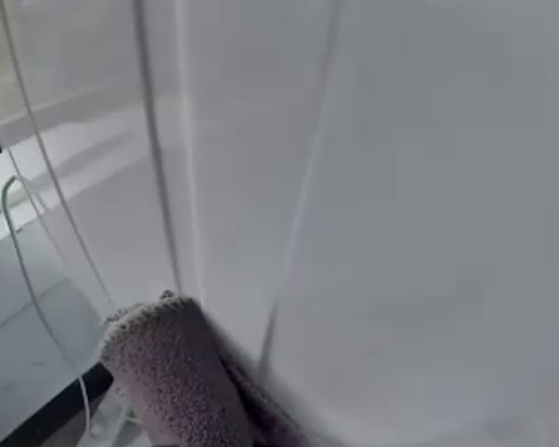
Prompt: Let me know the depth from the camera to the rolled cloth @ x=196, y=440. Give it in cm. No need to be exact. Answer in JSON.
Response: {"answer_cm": 7}

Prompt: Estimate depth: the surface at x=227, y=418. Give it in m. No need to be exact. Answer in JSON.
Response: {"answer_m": 0.08}

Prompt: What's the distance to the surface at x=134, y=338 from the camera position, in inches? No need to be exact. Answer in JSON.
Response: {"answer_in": 3}

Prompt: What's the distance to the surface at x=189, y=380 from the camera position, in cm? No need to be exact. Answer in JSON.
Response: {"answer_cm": 8}

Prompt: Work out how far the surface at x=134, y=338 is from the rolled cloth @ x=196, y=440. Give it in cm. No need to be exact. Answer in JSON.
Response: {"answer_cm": 4}

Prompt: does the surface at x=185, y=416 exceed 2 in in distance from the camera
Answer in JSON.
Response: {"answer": true}

